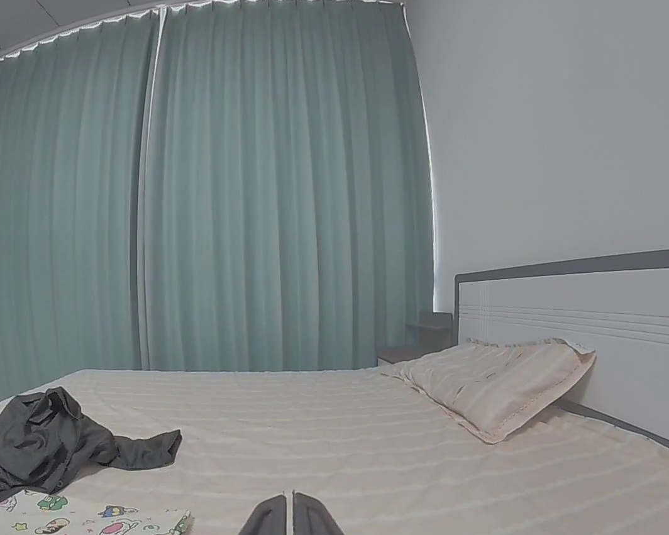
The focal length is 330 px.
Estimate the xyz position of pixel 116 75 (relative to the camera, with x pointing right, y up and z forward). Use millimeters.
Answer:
(-1407, 1390, 1801)

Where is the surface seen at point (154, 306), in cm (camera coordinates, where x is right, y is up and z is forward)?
(-105.0, -20.2, 171.2)

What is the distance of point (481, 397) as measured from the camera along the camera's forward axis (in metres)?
0.81

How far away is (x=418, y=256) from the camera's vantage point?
2.01 meters

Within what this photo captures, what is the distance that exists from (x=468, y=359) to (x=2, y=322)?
9.205 ft

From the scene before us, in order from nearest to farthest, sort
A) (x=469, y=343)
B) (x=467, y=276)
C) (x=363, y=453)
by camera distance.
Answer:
(x=363, y=453) → (x=469, y=343) → (x=467, y=276)

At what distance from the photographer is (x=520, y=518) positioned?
0.39m

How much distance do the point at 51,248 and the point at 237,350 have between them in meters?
1.42

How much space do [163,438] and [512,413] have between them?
87.0 cm

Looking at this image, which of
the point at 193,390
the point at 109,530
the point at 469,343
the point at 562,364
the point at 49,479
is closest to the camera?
the point at 109,530

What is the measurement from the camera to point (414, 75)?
2121mm

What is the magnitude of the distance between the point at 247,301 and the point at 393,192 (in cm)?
109.1

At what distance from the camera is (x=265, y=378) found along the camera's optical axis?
1.34 metres

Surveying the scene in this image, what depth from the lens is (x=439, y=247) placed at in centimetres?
193.8

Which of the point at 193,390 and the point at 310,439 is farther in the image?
the point at 193,390

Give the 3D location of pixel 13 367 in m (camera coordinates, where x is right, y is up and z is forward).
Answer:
(-2.189, -0.591, 1.490)

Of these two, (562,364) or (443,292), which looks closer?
(562,364)

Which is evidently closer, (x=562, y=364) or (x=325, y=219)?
(x=562, y=364)

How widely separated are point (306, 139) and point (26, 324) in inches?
86.44

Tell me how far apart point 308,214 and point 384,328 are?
817mm

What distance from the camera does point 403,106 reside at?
2080 mm

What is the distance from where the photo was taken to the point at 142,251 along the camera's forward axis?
1.72 metres

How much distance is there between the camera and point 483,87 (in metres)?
1.43
